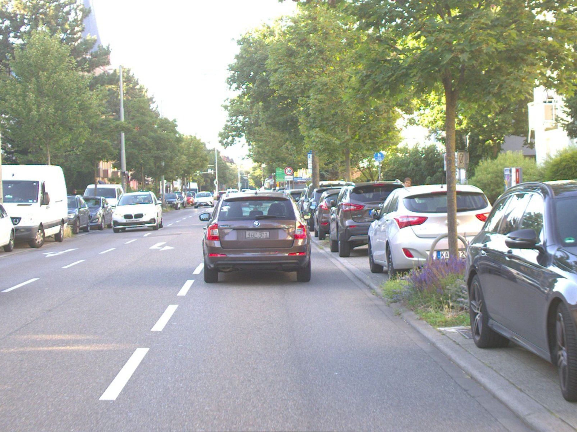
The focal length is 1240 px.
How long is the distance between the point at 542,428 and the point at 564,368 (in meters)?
1.04

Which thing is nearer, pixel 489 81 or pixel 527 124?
pixel 489 81

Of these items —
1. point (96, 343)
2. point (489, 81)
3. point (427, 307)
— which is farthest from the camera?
point (489, 81)

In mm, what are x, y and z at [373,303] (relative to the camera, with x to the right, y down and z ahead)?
(1112, 1136, 16142)

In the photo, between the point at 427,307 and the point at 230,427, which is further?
the point at 427,307

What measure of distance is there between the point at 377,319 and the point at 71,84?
3218 cm

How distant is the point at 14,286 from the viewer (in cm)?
1985

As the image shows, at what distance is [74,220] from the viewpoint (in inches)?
1693

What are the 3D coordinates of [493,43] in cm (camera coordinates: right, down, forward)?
(251, -211, 1521)

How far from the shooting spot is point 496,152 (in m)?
65.1

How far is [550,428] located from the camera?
761 cm

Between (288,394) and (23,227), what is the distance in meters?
27.5

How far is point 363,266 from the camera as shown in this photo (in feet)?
74.2

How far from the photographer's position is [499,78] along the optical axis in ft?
52.4

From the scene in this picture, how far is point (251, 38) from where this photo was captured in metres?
50.9

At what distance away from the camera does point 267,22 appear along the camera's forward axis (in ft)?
167

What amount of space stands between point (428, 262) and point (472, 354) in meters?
7.29

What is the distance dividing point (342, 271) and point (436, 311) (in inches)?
290

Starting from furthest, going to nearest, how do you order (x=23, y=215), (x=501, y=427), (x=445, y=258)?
(x=23, y=215) > (x=445, y=258) > (x=501, y=427)

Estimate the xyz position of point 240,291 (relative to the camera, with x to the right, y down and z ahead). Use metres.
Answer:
(-0.70, 1.10, 17.94)

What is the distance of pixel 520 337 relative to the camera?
33.4ft

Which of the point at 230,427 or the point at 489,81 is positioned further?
the point at 489,81

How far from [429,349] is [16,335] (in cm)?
438
